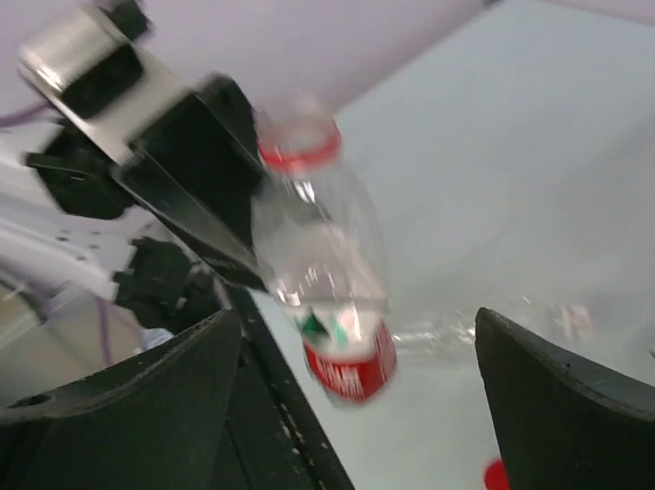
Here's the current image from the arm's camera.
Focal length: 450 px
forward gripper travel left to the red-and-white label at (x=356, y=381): 0.01 m.
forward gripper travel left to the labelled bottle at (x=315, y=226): 0.06 m.
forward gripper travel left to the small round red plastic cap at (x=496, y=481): 0.01 m.
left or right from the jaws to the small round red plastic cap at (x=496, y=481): Right.
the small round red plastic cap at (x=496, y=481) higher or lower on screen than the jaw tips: Lower.
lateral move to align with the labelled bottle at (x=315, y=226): 0.02 m to the left.
